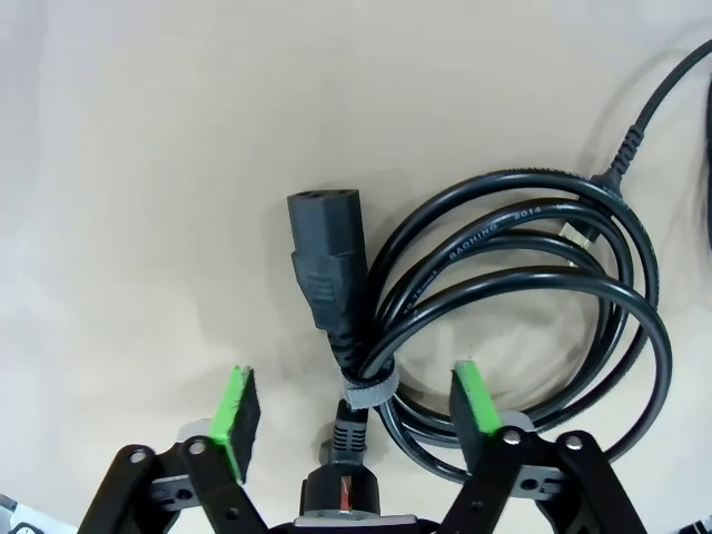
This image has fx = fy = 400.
(1) Distance between the point at 91,69 and the block connector located at 326,260 please
Solution: About 111 mm
(2) Measured from the camera, is the block connector located at 326,260 farther than the point at 198,377? (yes/no)
Solution: No
(3) Could you figure out which of the point at 537,374 and the point at 553,41 is farther away?
Solution: The point at 537,374
(4) How far does the camera sit from the point at 633,329?
Solution: About 162 mm
(5) Give the depth of the point at 431,334 relative to the camera.
Solution: About 157 mm
(6) Could you estimate how far the point at 48,99 is from the camera?
Solution: About 112 mm
